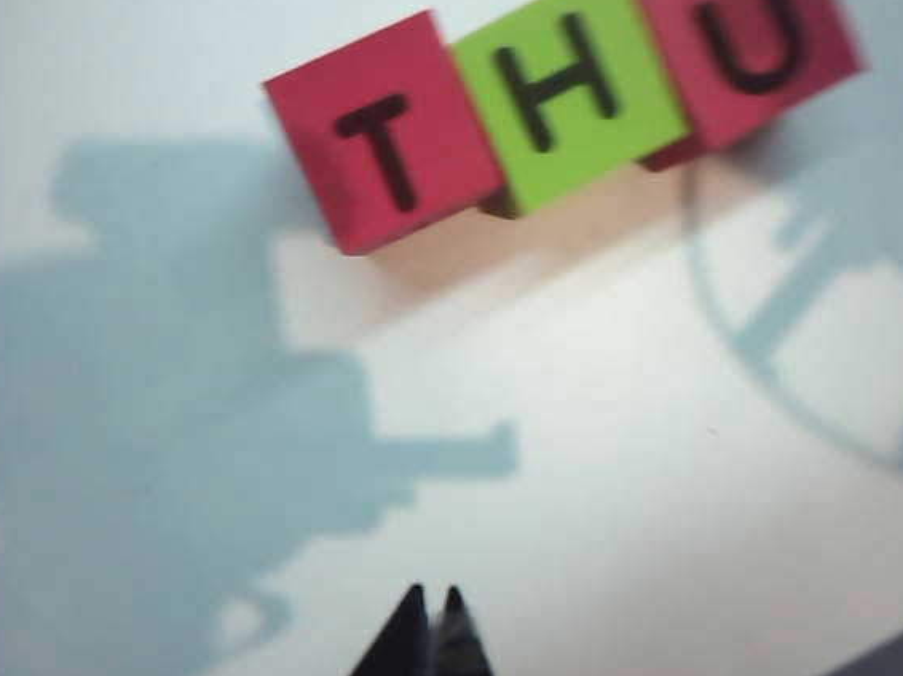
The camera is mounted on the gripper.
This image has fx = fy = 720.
Input: To close the gap between the pinkish-red block located at [742, 16] and the red block located at [388, 141] by moving only the pinkish-red block located at [742, 16], which way should the arm slide it in the image, left or right?
Output: left
Input: After turning this image 90 degrees to the left, is the lime green block located at [591, 144] in the top or bottom half?
Output: top
Input: In image pixel coordinates, with x growing rightward, does the lime green block located at [591, 144] have a smaller x value than the red block located at [388, 141]?
Output: no
